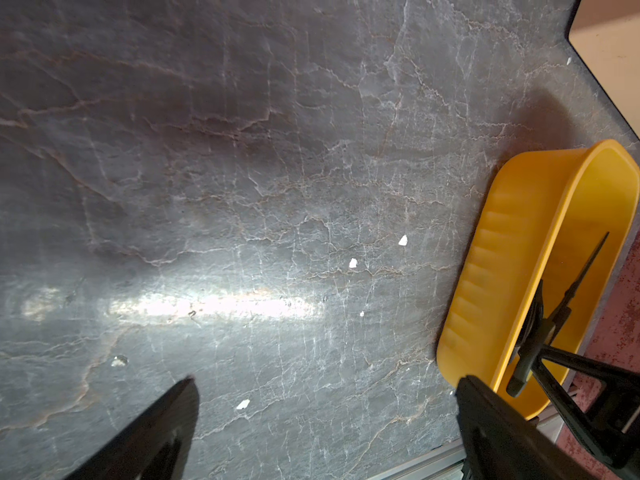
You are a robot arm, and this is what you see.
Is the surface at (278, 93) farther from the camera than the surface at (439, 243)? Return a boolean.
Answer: False
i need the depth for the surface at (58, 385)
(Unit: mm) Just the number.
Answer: 131
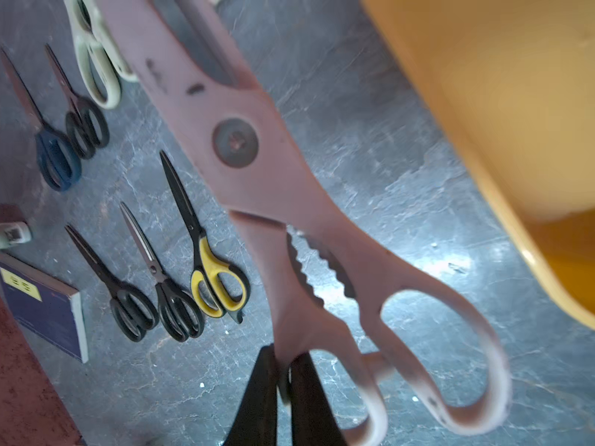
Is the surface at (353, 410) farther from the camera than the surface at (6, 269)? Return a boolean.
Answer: False
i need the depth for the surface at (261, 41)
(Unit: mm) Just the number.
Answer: 190
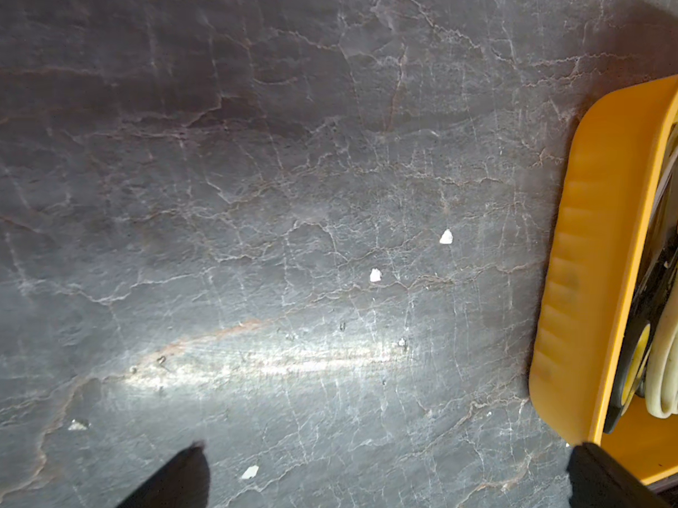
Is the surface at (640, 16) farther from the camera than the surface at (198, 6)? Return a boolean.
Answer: True
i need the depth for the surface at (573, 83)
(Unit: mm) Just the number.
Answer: 220
